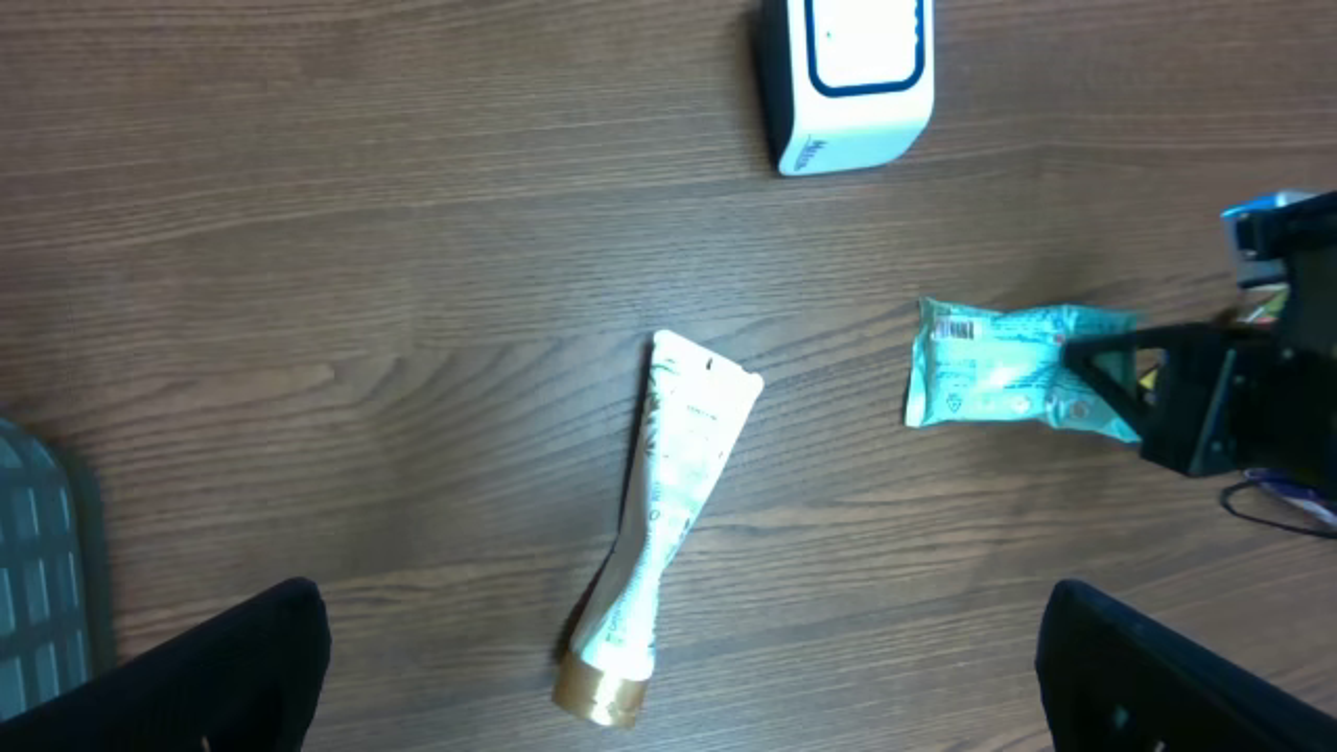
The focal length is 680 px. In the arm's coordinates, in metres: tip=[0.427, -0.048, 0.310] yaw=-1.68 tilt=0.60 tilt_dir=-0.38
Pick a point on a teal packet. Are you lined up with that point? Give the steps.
Teal packet: at (991, 374)
Where the gripper would land, going straight down: (576, 495)
Gap right in the picture ≈ 0.252 m
Gap up in the picture ≈ 0.075 m
Picture right, in the arm's axes = (cos(yaw), sin(yaw)) = (cos(-1.68), sin(-1.68)) = (-0.109, -0.994)
Picture up, in the arm's axes = (-sin(yaw), cos(yaw)) = (0.994, -0.109)
Move = gap right * picture right + gap up * picture up = 0.252 * (-0.109, -0.994) + 0.075 * (0.994, -0.109) = (0.047, -0.259) m
Goal = tip + move = (0.427, -0.048) + (0.047, -0.259) = (0.474, -0.307) m
Distance to move = sqrt(0.047^2 + (-0.259)^2) = 0.263 m
Lined up (within 0.02 m)? 0.263 >= 0.02, so no
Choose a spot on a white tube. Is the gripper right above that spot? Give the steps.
White tube: at (702, 389)
Where the gripper would land, going straight down: (576, 495)
Gap right in the picture ≈ 0.070 m
Gap up in the picture ≈ 0.062 m
Picture right, in the arm's axes = (cos(yaw), sin(yaw)) = (cos(-1.68), sin(-1.68)) = (-0.109, -0.994)
Picture up, in the arm's axes = (-sin(yaw), cos(yaw)) = (0.994, -0.109)
Move = gap right * picture right + gap up * picture up = 0.070 * (-0.109, -0.994) + 0.062 * (0.994, -0.109) = (0.054, -0.076) m
Goal = tip + move = (0.427, -0.048) + (0.054, -0.076) = (0.481, -0.124) m
Distance to move = sqrt(0.054^2 + (-0.076)^2) = 0.093 m
Lined up (within 0.02 m)? 0.093 >= 0.02, so no
